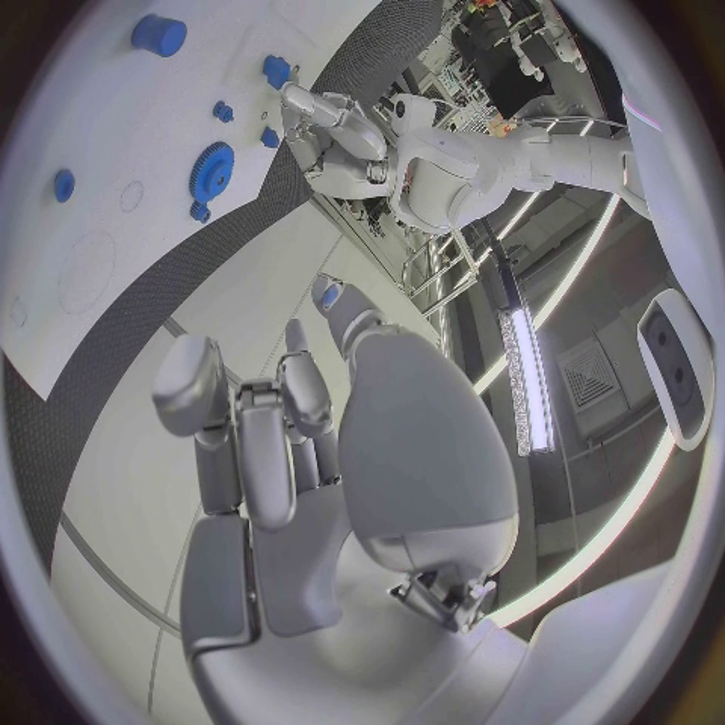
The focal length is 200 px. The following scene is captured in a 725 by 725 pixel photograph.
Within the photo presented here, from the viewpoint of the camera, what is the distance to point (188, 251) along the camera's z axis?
0.244 m

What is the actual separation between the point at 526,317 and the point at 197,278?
893 mm

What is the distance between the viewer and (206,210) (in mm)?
183

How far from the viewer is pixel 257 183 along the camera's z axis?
0.961 feet

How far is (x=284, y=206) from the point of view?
51.6cm

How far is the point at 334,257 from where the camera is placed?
132.9cm

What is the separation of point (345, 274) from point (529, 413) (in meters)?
1.201

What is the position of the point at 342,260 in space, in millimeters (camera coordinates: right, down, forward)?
(-89, -567, 1342)

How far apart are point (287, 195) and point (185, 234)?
1.198 feet

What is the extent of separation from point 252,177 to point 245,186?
0.059ft

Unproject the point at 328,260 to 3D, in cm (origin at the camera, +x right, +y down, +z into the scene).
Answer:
(-17.9, -55.6, 131.1)

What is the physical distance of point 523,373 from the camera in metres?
0.507

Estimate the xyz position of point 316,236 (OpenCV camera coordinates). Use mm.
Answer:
(-260, -684, 1264)

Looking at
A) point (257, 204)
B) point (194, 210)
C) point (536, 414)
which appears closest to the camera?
point (194, 210)

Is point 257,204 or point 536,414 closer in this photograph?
point 257,204

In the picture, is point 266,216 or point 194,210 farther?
point 266,216

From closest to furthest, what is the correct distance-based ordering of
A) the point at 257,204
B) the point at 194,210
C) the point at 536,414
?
1. the point at 194,210
2. the point at 257,204
3. the point at 536,414

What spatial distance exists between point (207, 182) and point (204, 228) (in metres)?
0.123

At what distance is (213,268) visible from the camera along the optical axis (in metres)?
0.377

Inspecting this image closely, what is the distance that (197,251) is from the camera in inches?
10.64

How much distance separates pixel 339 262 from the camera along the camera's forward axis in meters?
1.335

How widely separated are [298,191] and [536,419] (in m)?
0.891
